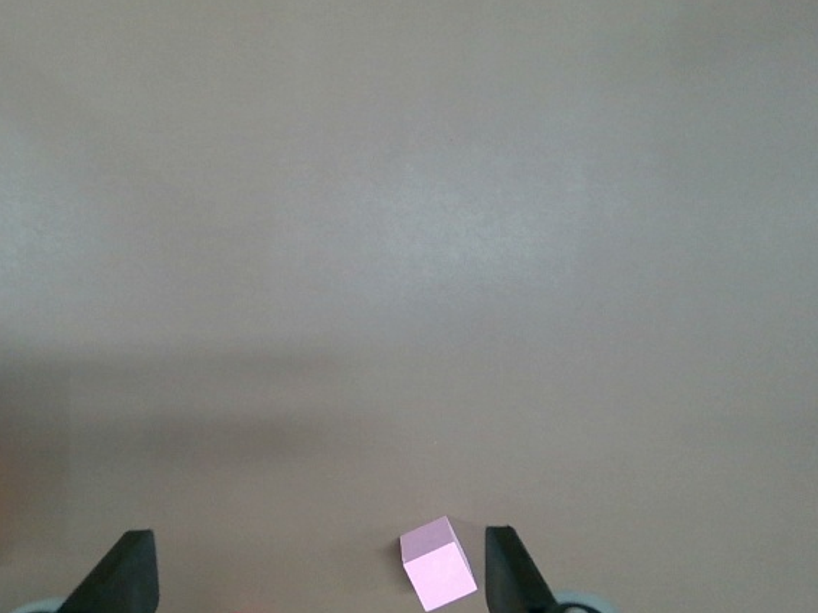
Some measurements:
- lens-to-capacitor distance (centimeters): not visible
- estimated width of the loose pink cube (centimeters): 6
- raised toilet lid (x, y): not found
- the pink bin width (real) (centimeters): not found
